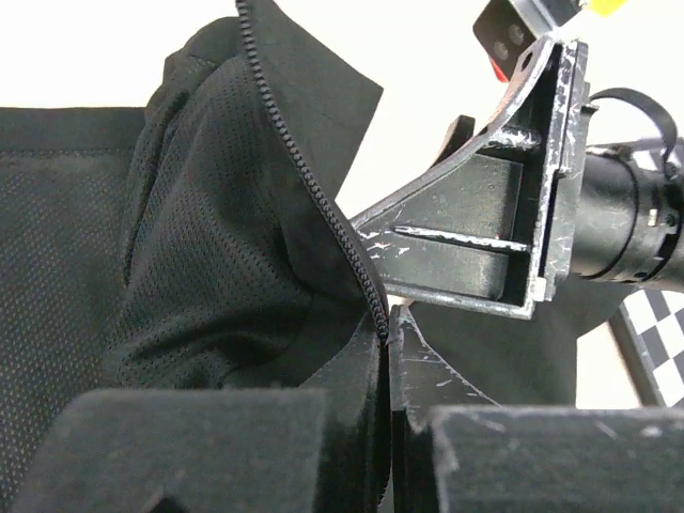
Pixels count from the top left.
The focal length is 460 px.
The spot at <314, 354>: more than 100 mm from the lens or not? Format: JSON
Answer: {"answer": true}
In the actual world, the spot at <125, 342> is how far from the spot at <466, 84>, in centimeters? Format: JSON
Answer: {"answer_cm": 38}
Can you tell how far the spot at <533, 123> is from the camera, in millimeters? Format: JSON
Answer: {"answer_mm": 163}
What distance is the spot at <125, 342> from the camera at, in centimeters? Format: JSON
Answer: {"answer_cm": 20}
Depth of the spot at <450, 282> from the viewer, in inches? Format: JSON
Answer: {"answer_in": 7}
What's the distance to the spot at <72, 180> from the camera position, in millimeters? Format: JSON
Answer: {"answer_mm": 260}
